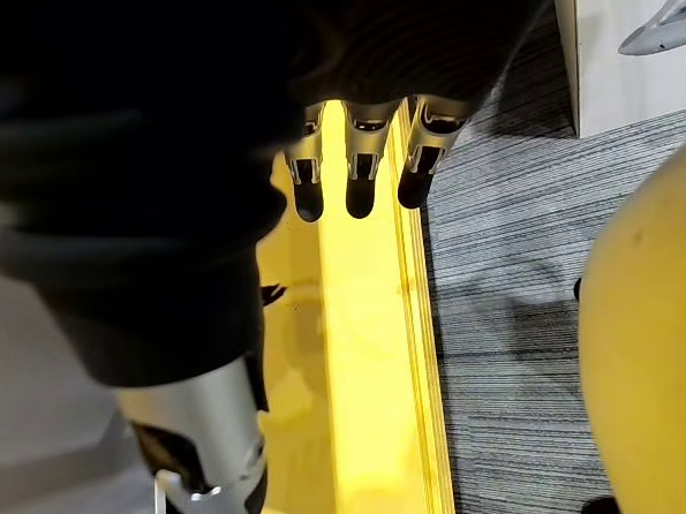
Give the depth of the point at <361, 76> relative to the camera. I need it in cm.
Roughly 6.5 centimetres from the viewpoint.
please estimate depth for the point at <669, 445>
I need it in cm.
Maybe 9.5 centimetres.
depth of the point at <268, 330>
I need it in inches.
Approximately 20.5 inches.
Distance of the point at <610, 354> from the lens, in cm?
The depth is 11.1 centimetres.
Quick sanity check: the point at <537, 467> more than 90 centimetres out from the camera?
Nope.
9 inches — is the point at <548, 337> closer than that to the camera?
Nope.
